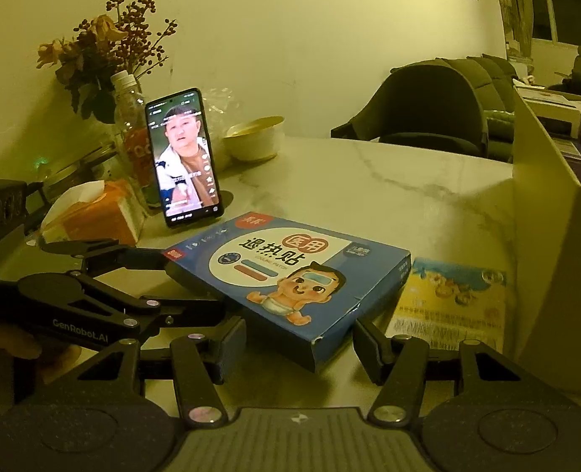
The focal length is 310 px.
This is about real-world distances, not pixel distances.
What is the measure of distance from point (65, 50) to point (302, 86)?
2.254ft

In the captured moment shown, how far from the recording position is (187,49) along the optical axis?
61.8 cm

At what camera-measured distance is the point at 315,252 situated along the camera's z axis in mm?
195

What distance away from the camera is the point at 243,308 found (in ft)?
0.520

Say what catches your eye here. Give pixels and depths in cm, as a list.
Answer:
- white bowl [253, 137]: 47.5 cm
- yellow leaflet [451, 299]: 16.7 cm

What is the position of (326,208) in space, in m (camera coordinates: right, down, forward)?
(0.038, -0.029, 0.330)

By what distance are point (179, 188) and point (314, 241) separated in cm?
21.8

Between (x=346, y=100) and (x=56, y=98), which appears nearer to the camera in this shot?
(x=56, y=98)

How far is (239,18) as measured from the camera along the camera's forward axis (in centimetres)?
67.5

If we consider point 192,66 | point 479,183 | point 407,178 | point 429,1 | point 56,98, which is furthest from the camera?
point 429,1

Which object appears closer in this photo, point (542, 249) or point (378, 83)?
point (542, 249)

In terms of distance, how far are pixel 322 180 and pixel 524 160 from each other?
245 millimetres

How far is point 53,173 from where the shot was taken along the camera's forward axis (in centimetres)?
45.7

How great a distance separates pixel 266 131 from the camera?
474 mm

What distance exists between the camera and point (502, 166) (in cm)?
33.1

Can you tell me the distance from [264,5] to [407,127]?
66.0 cm

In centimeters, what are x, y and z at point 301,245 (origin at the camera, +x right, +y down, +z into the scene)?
(0.7, 0.6, 20.4)

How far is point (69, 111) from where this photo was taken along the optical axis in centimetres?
48.3
